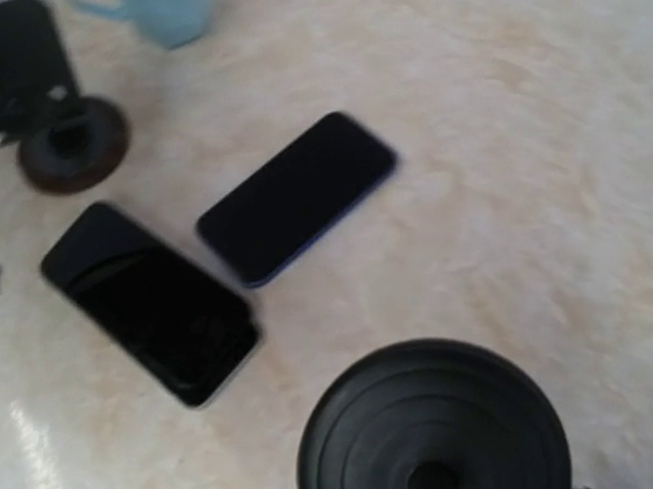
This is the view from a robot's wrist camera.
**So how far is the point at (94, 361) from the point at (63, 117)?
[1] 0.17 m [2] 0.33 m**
[1]

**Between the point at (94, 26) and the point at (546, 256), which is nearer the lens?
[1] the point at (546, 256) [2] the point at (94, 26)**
[1]

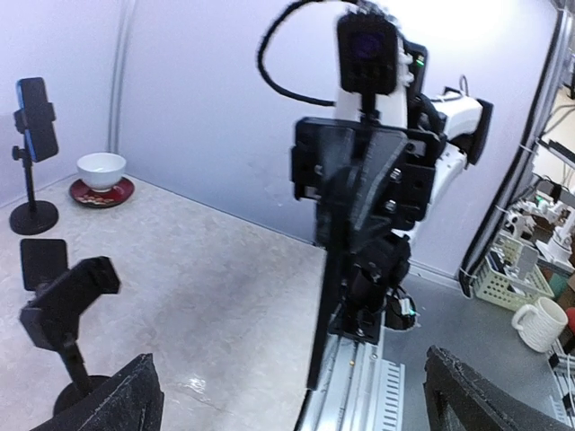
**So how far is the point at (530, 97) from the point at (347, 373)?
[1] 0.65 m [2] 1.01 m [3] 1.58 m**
[1]

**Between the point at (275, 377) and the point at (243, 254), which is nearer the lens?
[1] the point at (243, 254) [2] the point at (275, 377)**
[2]

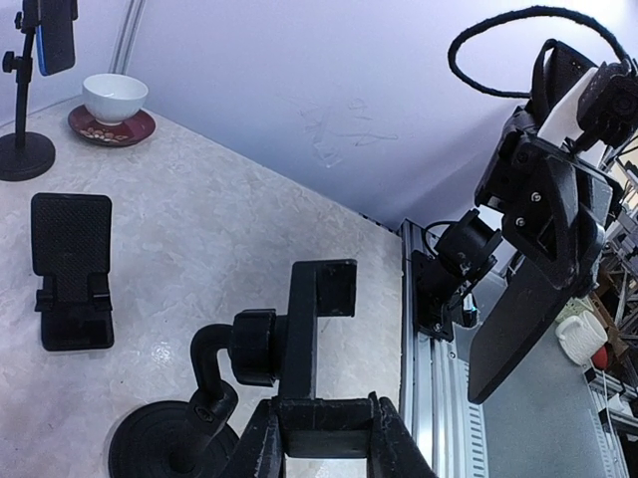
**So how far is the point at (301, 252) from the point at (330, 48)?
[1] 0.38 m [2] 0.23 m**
[1]

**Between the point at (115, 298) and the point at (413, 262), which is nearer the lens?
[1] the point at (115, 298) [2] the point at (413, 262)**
[1]

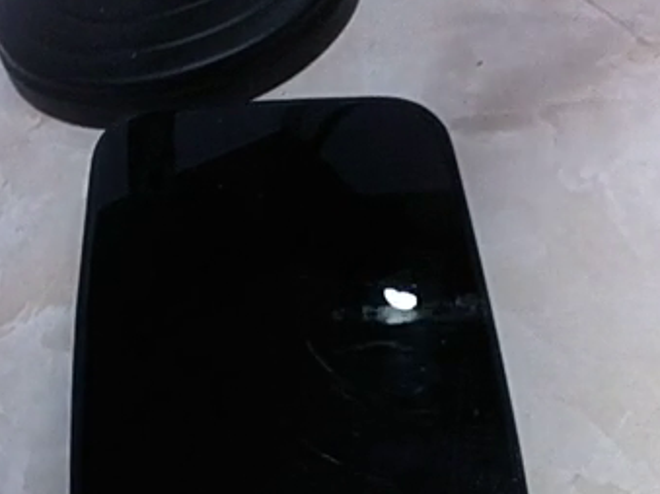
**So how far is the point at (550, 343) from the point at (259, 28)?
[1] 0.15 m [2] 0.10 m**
[2]

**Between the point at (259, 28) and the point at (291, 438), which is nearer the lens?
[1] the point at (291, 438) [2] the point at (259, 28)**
[1]

